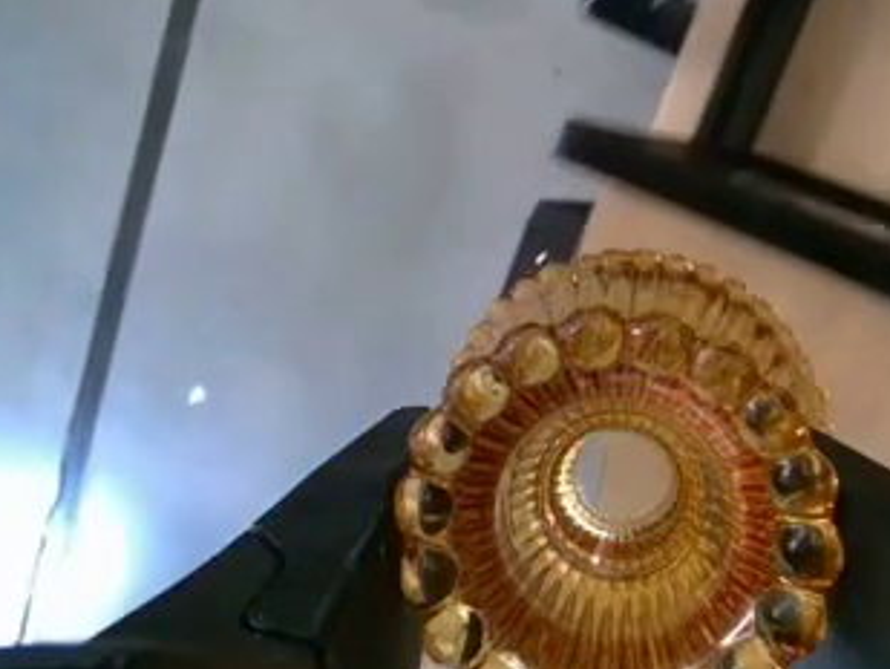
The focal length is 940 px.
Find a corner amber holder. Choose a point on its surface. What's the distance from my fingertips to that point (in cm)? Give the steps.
Where the fingertips would meet: at (601, 442), depth ≈ 10.9 cm
Corner amber holder: at (623, 630), depth ≈ 7.9 cm
Ahead = object depth − fingertip depth = 7.9 − 10.9 = -3.0 cm
Right of the fingertips ≈ -0.1 cm
Down from the fingertips ≈ 1.1 cm
Distance = √(ahead² + right² + down²) = √((-3.0)² + (-0.1)² + 1.1²) = 3.2 cm
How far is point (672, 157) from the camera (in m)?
0.214
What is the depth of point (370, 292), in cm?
153.2
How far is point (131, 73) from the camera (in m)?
1.763
